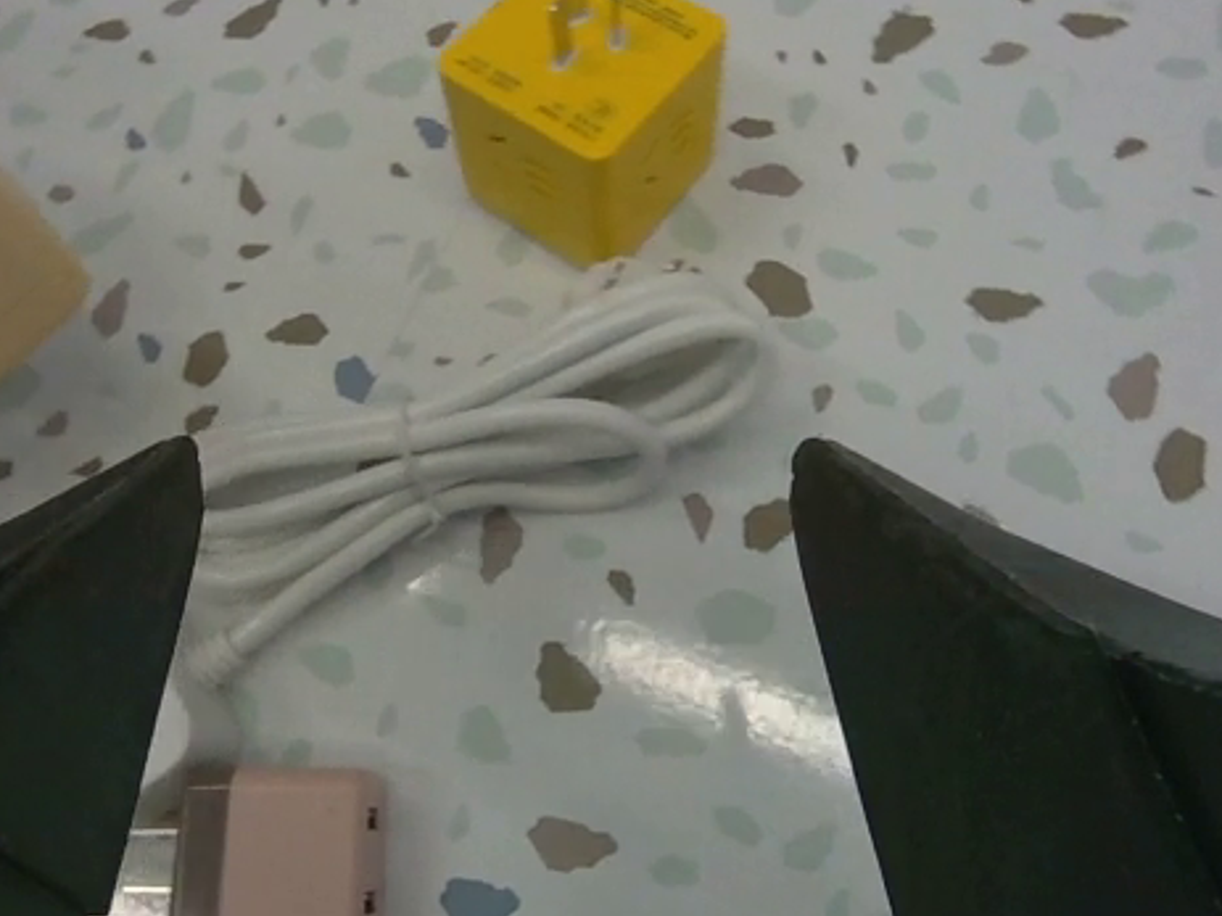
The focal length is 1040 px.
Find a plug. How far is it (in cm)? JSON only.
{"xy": [579, 85], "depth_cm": 27.4}
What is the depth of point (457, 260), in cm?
32.7
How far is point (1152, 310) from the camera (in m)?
0.286
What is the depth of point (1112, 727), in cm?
7.0
